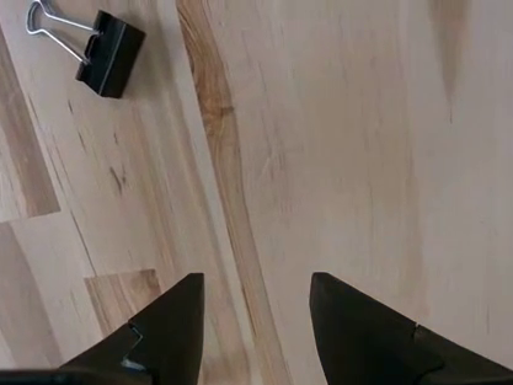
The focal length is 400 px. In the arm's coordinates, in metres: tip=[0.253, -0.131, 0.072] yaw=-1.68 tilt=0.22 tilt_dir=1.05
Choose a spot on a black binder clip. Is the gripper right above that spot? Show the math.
Black binder clip: at (107, 60)
Where the gripper would land: (287, 218)
Gap right in the picture ≈ -0.081 m
Gap up in the picture ≈ 0.073 m
Picture right, in the arm's axes = (cos(yaw), sin(yaw)) = (cos(-1.68), sin(-1.68)) = (-0.109, -0.994)
Picture up, in the arm's axes = (-sin(yaw), cos(yaw)) = (0.994, -0.109)
Move = gap right · picture right + gap up · picture up = -0.081 · (-0.109, -0.994) + 0.073 · (0.994, -0.109) = (0.081, 0.073) m
New position = tip + move = (0.253, -0.131) + (0.081, 0.073) = (0.334, -0.058) m
Length of the move = √(0.081² + 0.073²) = 0.109 m
Lined up (within 0.02 m)? 0.109 ≥ 0.02, so no
